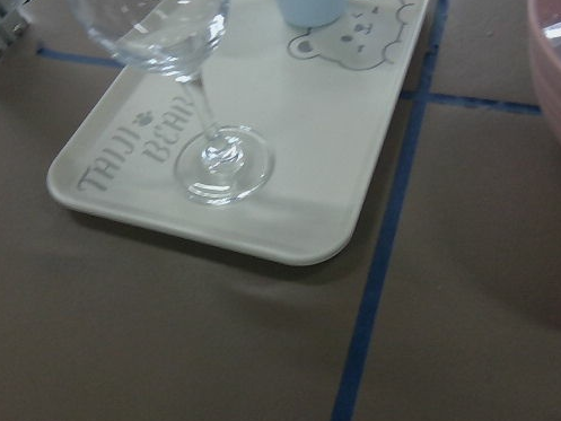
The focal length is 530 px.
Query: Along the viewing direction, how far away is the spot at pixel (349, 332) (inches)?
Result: 11.4 in
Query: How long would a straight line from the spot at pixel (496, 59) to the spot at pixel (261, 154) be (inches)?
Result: 7.6 in
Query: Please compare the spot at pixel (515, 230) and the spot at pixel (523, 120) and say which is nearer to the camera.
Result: The spot at pixel (515, 230)
